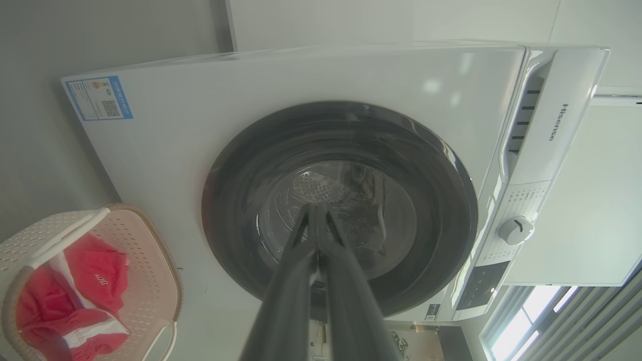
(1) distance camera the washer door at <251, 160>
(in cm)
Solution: 39.2 centimetres, roughly.
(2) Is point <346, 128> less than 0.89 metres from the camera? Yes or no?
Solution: Yes.
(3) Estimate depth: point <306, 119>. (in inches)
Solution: 13.8 inches or so.
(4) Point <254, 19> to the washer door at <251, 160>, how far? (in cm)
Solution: Estimated: 78.7 centimetres.
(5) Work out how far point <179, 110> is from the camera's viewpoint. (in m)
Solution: Maybe 0.391 metres.
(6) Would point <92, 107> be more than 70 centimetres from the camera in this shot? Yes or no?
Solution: No.
